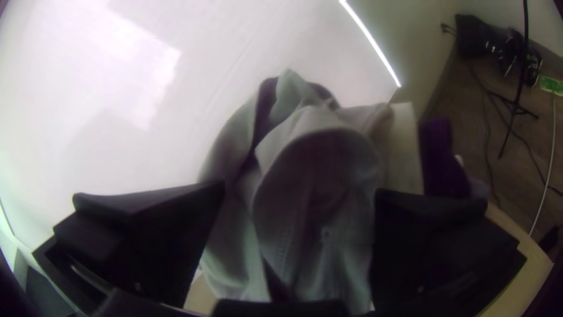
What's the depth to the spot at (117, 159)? 41.3 centimetres
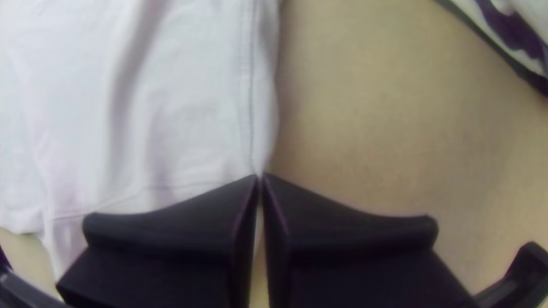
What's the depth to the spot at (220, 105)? 14.6 centimetres
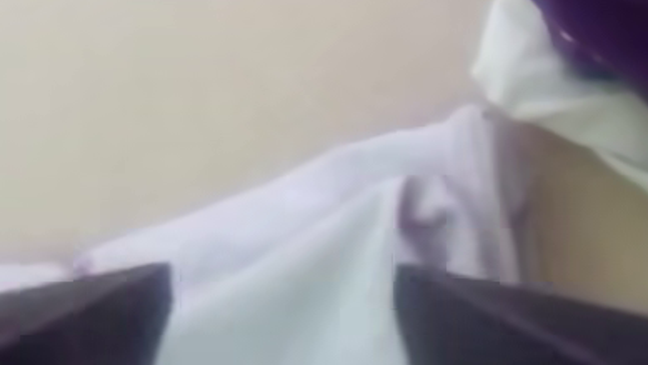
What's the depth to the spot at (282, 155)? 24.4 centimetres
